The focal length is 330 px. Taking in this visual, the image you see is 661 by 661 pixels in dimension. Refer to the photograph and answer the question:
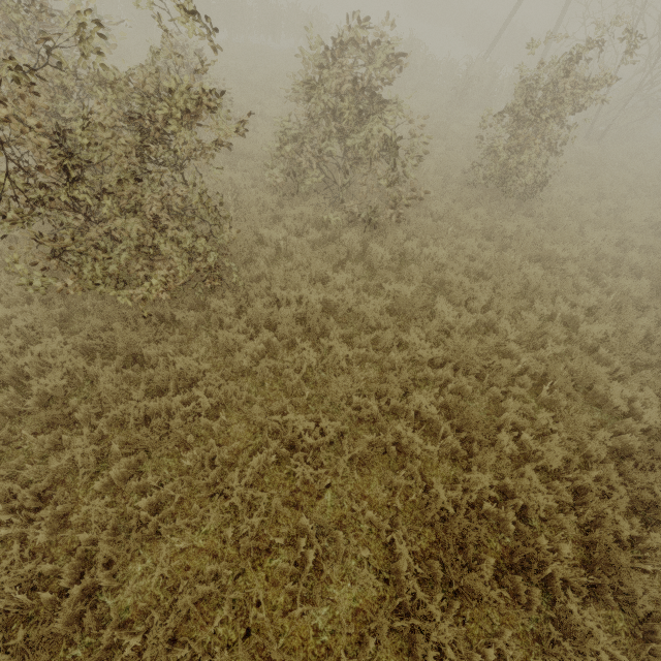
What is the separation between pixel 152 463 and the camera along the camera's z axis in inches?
177

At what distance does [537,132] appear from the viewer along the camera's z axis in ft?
27.6

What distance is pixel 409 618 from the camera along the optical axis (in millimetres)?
3701

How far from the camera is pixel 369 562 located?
13.6 ft

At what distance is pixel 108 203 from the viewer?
11.8 ft

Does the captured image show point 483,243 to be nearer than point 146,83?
No

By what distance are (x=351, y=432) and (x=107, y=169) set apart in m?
5.72

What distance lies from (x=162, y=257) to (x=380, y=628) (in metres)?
5.42

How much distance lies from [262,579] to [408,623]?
5.56 feet

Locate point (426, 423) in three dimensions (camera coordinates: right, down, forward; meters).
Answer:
(1.42, 1.39, 4.92)

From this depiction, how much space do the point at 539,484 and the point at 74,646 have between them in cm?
586

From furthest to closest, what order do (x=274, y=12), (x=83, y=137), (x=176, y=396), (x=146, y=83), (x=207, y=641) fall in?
(x=274, y=12)
(x=176, y=396)
(x=146, y=83)
(x=207, y=641)
(x=83, y=137)

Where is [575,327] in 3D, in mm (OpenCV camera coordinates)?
(5468, -58, 7367)

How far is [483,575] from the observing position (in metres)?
4.01

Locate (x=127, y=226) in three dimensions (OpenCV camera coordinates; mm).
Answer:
(-2198, -1124, 3580)

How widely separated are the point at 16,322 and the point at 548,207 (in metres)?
13.4

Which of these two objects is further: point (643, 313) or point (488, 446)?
point (643, 313)

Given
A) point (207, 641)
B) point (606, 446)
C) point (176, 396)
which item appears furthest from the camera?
point (606, 446)

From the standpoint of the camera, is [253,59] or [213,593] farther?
[253,59]

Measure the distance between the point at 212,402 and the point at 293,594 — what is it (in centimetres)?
265

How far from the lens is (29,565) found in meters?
3.30

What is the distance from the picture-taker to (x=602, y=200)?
36.3 ft

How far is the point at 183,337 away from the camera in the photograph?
223 inches
